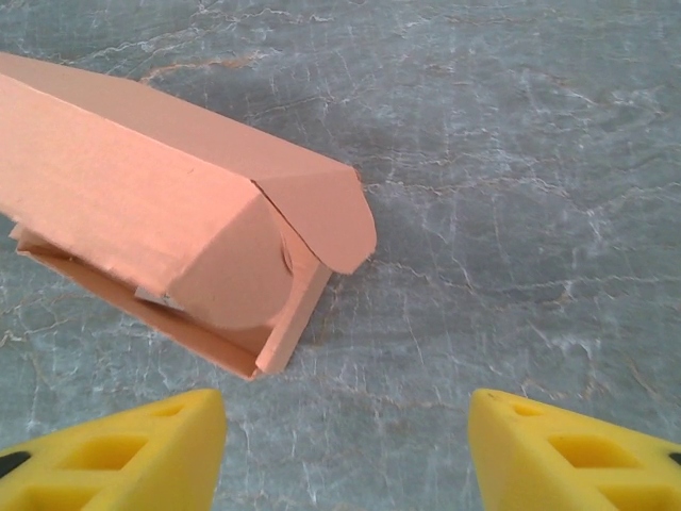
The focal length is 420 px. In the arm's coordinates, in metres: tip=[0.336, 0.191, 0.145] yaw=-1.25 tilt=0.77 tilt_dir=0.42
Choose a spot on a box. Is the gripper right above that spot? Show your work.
Box: at (139, 181)
Where the gripper would land: (371, 394)
Offset right in the picture ~ -0.051 m
Offset up in the picture ~ 0.055 m
Picture right, in the arm's axes = (cos(yaw), sin(yaw)) = (cos(-1.25), sin(-1.25)) = (0.315, -0.949)
Picture up, in the arm's axes = (-sin(yaw), cos(yaw)) = (0.949, 0.315)
Move = offset right * picture right + offset up * picture up = -0.051 * (0.315, -0.949) + 0.055 * (0.949, 0.315) = (0.036, 0.066) m
New position = tip + move = (0.336, 0.191) + (0.036, 0.066) = (0.372, 0.257) m
Length of the move = sqrt(0.036**2 + 0.066**2) = 0.075 m
Lined up (within 0.02 m)? 0.075 >= 0.02, so no
